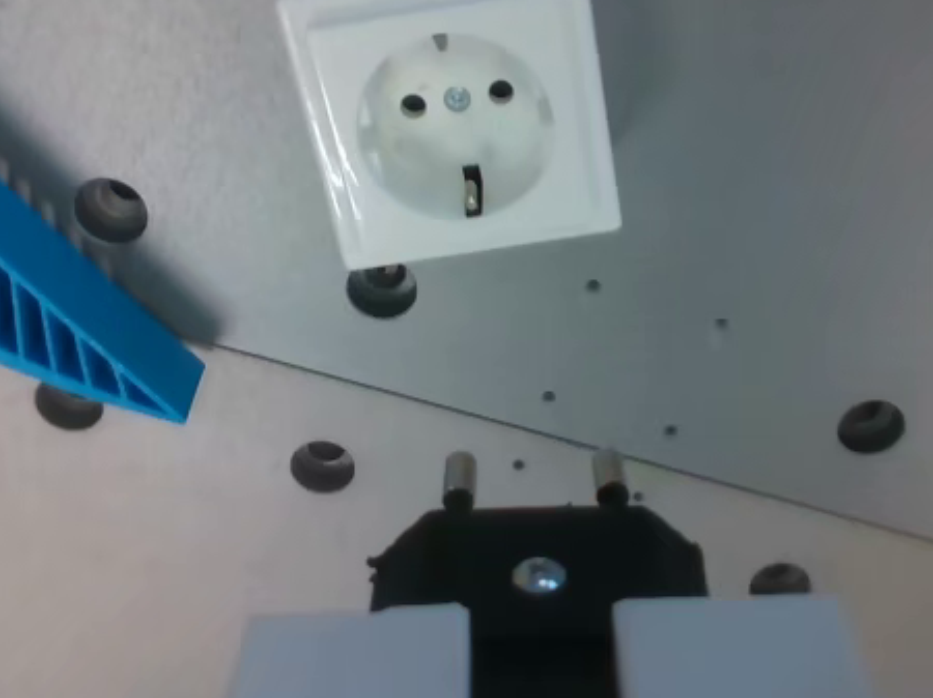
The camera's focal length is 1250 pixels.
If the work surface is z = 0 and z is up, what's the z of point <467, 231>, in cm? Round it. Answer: 5 centimetres
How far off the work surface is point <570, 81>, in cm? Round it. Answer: 5 centimetres
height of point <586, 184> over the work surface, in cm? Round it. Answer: 5 centimetres
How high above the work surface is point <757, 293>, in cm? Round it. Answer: 0 centimetres
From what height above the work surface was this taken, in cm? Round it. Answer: 29 centimetres
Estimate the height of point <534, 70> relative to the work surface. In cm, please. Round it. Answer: 5 centimetres
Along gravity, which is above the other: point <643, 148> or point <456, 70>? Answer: Point <456, 70>
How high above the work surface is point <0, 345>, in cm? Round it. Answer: 3 centimetres
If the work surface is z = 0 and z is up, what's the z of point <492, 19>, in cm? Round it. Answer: 5 centimetres
